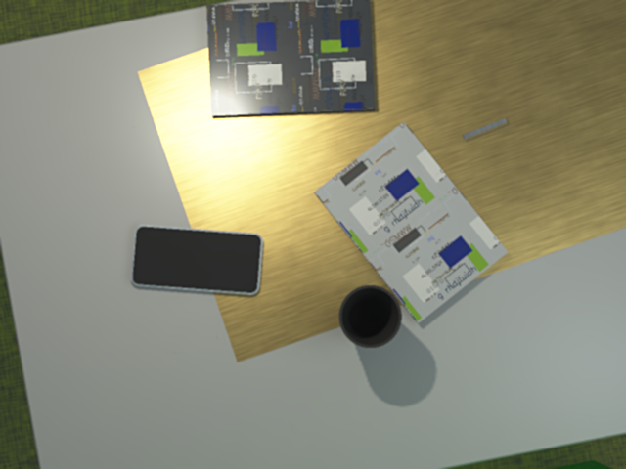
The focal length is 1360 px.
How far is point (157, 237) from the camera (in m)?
1.534
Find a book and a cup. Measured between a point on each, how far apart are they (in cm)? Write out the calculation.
Book: pixel (290, 58), depth ≈ 154.3 cm
Cup: pixel (370, 317), depth ≈ 153.2 cm
Offset across the image ≈ 30.7 cm
Depth offset = 154.3 - 153.2 = 1.1 cm
Straight-line distance = √(offset across the image² + depth offset²) = √(30.7² + 1.1²) = 30.7 cm
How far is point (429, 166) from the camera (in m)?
1.535
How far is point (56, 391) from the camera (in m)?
1.530
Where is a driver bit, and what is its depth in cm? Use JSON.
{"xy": [484, 129], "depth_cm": 154.4}
